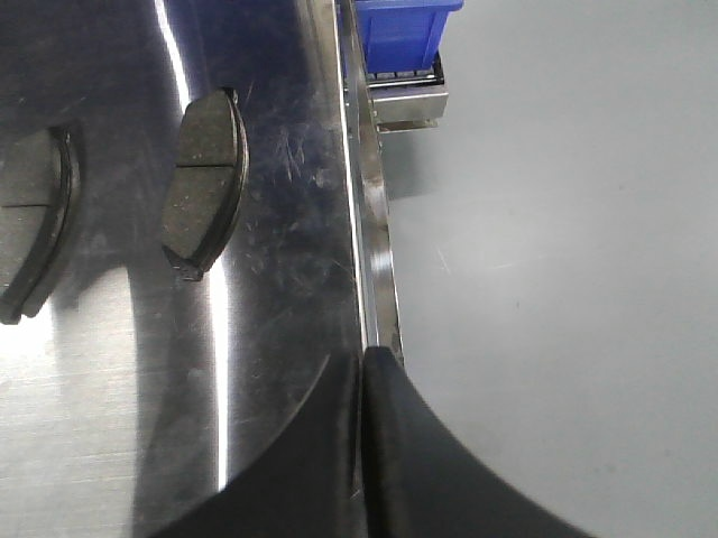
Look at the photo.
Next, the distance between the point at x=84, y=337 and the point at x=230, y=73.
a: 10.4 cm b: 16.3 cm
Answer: b: 16.3 cm
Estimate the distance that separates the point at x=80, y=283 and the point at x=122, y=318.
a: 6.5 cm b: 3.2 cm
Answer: b: 3.2 cm
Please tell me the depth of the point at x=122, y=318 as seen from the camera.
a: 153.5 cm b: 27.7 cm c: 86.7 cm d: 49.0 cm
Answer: b: 27.7 cm
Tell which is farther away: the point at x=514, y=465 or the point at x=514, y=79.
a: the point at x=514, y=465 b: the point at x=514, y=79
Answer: b: the point at x=514, y=79
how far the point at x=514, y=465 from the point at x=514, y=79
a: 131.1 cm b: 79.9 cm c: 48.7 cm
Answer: b: 79.9 cm
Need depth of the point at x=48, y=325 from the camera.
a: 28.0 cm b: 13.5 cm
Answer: a: 28.0 cm
